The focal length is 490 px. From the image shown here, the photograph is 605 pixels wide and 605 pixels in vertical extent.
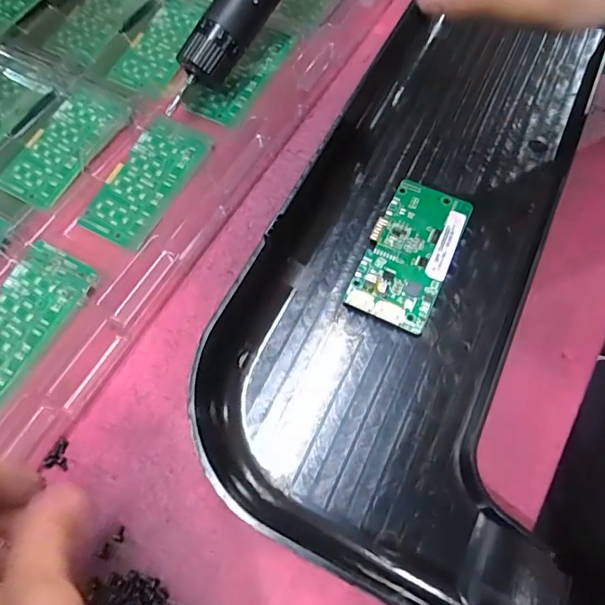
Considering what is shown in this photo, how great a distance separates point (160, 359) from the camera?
0.279 metres

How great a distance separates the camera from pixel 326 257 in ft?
0.966

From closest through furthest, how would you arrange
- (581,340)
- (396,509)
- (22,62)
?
(396,509), (581,340), (22,62)

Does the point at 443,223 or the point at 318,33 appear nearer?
the point at 443,223

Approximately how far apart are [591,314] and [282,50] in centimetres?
27.9

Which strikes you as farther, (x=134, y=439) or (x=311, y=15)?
(x=311, y=15)

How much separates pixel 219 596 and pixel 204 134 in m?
0.269

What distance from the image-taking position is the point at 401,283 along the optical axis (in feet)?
0.924

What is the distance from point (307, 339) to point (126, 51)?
27.5cm

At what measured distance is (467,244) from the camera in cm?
29.7

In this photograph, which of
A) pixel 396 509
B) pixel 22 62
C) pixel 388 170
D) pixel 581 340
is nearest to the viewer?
pixel 396 509

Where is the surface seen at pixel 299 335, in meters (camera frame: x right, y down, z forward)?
(-0.002, 0.018, 0.277)

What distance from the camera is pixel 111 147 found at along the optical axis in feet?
1.095

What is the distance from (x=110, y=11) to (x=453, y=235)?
33.2 centimetres

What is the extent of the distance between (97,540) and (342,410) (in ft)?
0.436

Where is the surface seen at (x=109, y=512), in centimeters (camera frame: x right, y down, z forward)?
(-9.4, 10.2, 25.0)

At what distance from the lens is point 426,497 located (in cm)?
24.5

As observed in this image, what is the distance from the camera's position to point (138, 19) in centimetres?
38.3

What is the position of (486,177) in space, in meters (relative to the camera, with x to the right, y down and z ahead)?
(0.121, -0.083, 0.314)

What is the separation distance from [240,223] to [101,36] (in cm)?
21.4

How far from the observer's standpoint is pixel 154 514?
0.812 feet

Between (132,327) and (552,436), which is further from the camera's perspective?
(132,327)

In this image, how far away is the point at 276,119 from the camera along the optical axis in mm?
343
